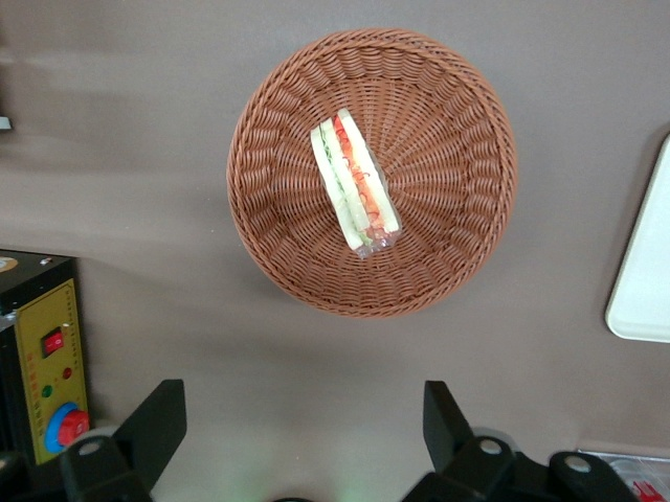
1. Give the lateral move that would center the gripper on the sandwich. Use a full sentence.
Centering the tool tip on the sandwich calls for a sideways translation of 30 millimeters right.
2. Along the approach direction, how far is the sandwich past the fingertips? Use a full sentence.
The axial distance from the jaws to the sandwich is 222 millimeters.
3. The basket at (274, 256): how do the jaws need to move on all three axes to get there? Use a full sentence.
For the jaws to reach the basket, they need to travel 56 millimeters left, 4 millimeters up and 294 millimeters forward.
